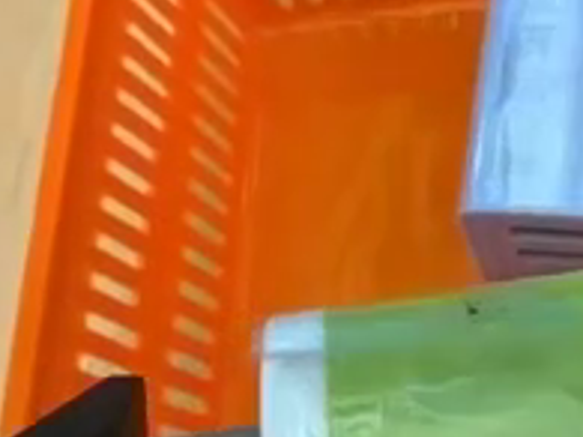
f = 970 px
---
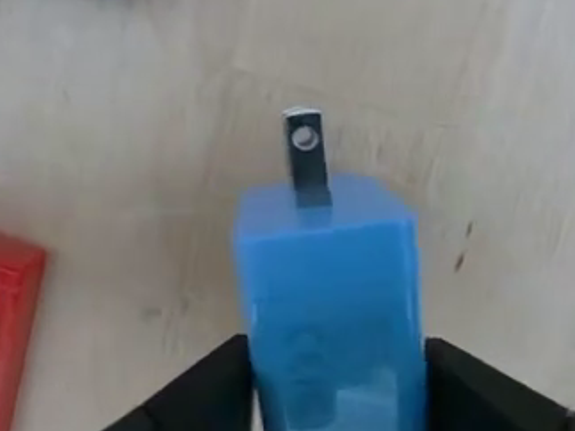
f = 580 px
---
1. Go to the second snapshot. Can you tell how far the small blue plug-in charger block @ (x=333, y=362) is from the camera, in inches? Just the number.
3.5
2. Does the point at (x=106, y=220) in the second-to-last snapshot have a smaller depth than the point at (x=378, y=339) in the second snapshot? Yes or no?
No
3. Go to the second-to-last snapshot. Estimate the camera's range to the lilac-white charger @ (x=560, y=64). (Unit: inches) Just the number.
5.9
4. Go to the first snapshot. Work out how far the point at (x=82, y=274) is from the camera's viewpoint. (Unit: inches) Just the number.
6.4
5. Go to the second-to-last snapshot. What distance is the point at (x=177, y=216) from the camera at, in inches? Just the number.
7.5
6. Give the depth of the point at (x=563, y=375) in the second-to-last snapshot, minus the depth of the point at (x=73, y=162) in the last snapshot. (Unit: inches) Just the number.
-1.4
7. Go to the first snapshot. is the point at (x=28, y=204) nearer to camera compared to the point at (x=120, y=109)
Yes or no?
No
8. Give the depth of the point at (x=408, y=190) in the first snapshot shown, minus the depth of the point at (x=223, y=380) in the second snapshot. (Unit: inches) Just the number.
4.6
